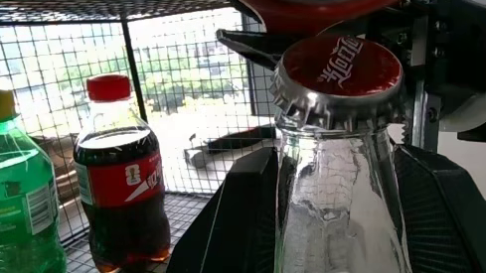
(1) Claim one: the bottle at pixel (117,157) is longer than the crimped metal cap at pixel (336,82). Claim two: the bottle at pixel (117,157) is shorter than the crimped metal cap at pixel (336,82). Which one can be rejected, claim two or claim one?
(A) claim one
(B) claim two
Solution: (B)
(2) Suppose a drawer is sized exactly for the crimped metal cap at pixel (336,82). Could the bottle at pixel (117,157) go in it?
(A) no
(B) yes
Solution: (A)
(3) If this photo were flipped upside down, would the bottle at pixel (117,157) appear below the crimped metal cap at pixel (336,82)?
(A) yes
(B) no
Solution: (B)
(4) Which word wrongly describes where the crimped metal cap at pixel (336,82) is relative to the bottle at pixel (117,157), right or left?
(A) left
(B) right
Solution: (A)
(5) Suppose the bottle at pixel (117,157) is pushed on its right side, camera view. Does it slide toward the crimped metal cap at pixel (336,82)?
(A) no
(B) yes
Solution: (A)
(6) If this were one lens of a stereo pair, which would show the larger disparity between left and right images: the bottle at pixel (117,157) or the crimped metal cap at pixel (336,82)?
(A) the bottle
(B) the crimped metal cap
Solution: (B)
